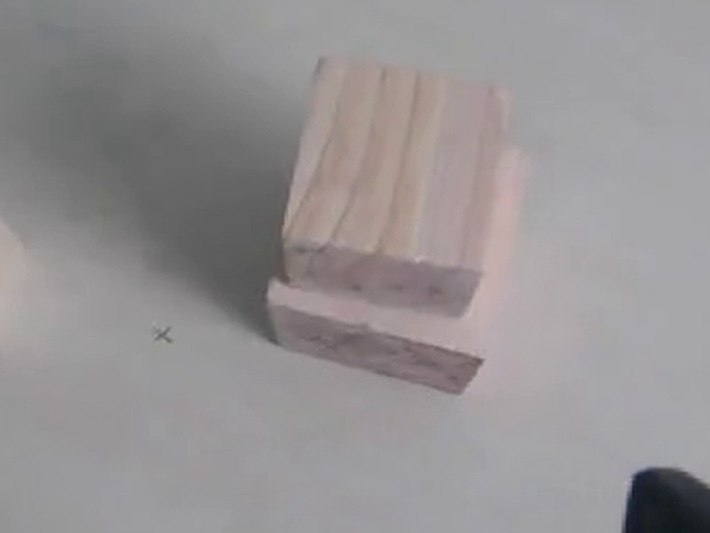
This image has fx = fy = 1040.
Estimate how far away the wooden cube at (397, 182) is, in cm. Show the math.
Real size ≈ 7.6 cm
Edges: (375, 303), (418, 73)
Apparent size = sqrt((418 - 375)^2 + (303 - 73)^2) = 234 px
Distance = focal length * real size / apparent size = 1040 * 7.6 / 234 = 33.8 cm
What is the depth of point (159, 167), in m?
0.460
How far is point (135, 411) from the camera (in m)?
0.430
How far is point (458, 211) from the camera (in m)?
0.299
